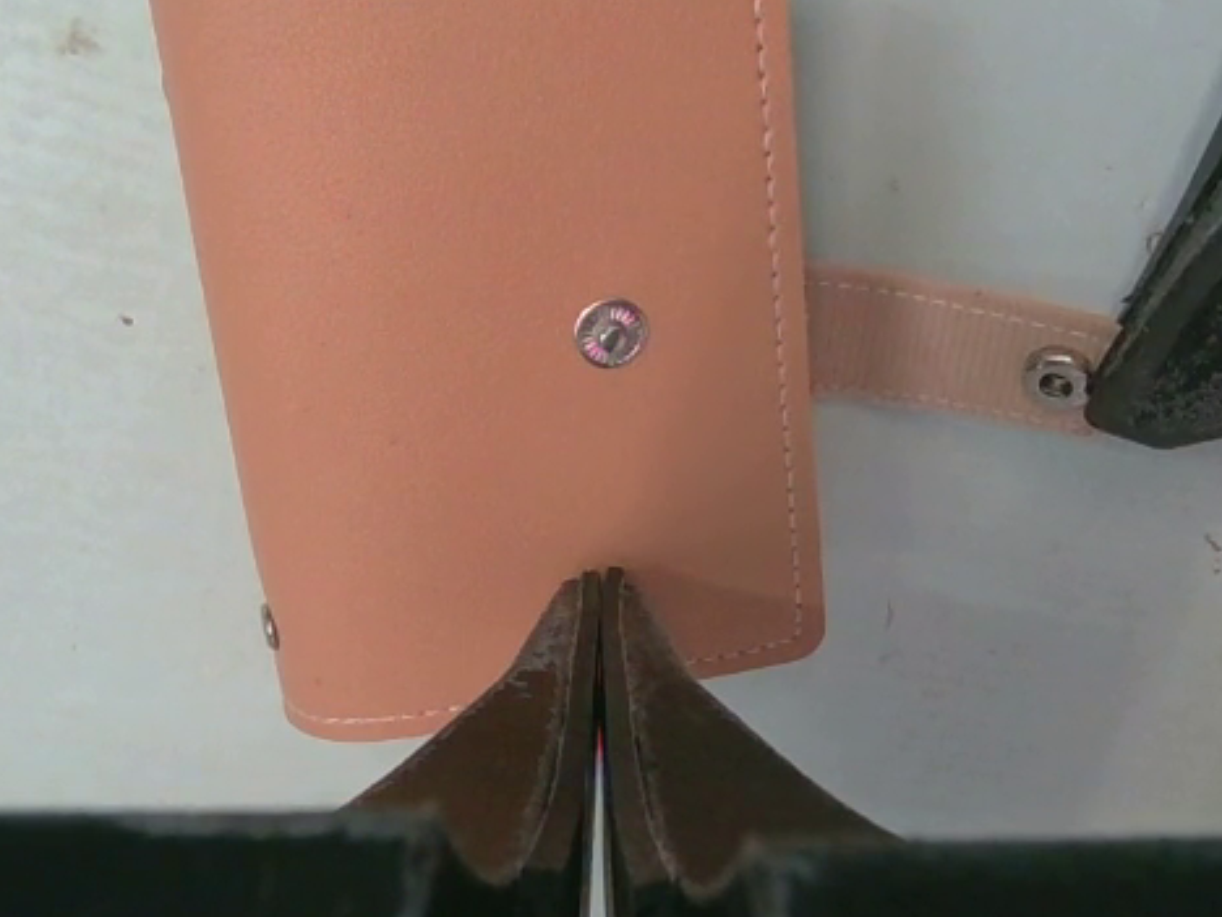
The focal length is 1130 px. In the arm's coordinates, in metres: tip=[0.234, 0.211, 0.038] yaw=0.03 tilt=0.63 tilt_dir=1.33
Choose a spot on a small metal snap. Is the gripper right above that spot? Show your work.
Small metal snap: at (609, 327)
Going straight down, the gripper lands at: (562, 530)
Error right in the picture ~ 0.001 m
Error up in the picture ~ 0.038 m
Picture right, in the arm's axes = (cos(yaw), sin(yaw)) = (cos(0.03), sin(0.03)) = (1.000, 0.030)
Picture up, in the arm's axes = (-sin(yaw), cos(yaw)) = (-0.030, 1.000)
Move = error right * picture right + error up * picture up = 0.001 * (1.000, 0.030) + 0.038 * (-0.030, 1.000) = (0.000, 0.038) m
Goal = tip + move = (0.234, 0.211) + (0.000, 0.038) = (0.234, 0.249) m
Distance to move = sqrt(0.000**2 + 0.038**2) = 0.038 m
Lined up (within 0.02 m)? 0.038 >= 0.02, so no
